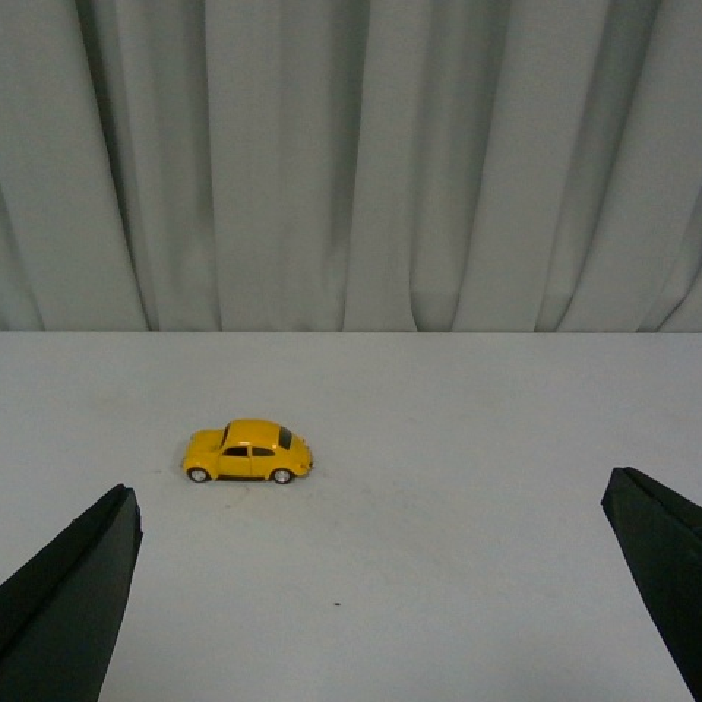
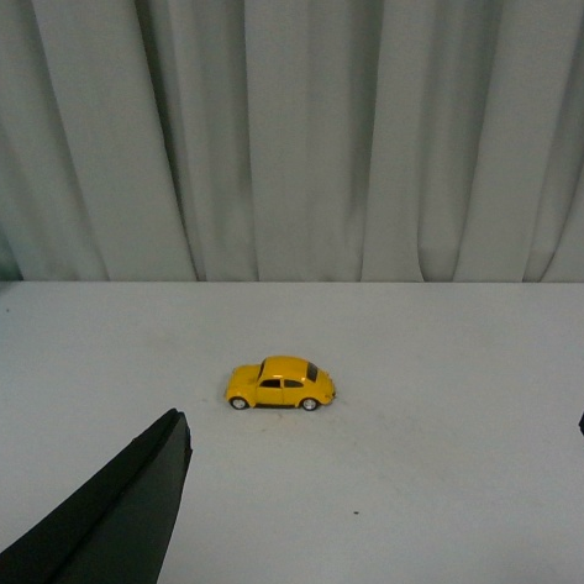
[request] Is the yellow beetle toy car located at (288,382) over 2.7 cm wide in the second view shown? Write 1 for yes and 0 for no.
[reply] 1
